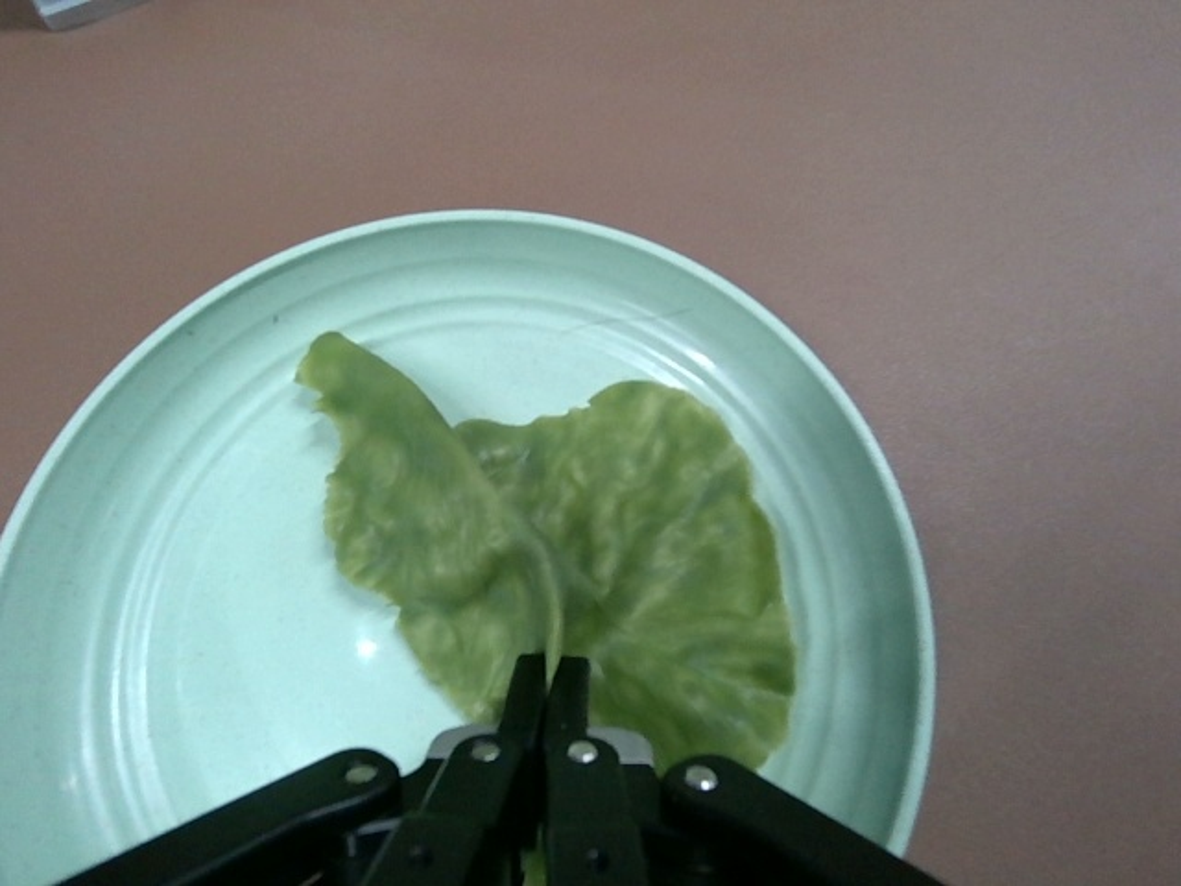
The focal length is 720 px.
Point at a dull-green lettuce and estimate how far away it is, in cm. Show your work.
Position in the image: (600, 530)
Endpoints: (326, 523), (782, 594)
Size in pixels = √((782 - 326)² + (594 - 523)²) = 461 px
Real size ≈ 11.3 cm
Depth = focal length × real size / size in pixels = 720 × 11.3 / 461 = 17.6 cm
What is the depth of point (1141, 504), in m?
0.194
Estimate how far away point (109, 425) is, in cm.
18.0
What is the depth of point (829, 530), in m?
0.184
